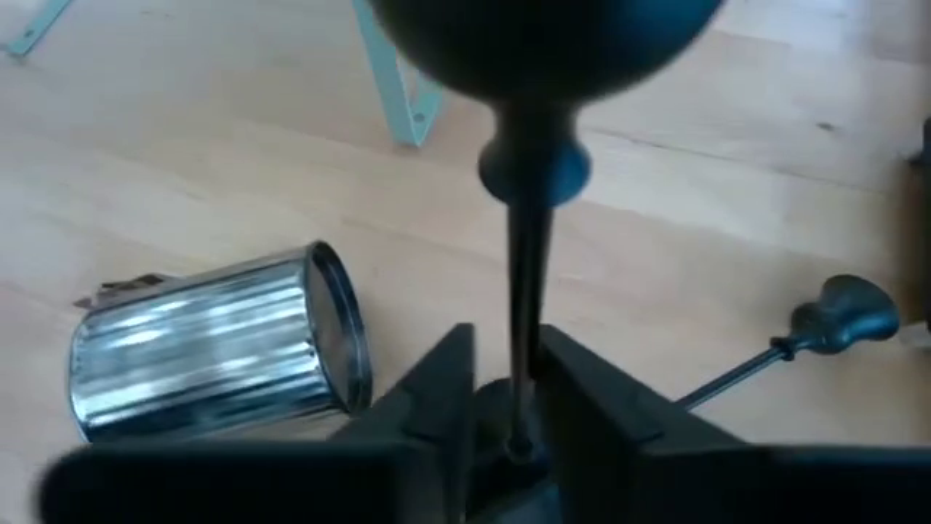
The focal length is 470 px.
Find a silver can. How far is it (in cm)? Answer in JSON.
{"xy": [214, 351], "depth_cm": 16.4}
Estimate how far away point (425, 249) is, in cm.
25.3
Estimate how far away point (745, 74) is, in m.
0.278
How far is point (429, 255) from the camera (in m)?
0.252
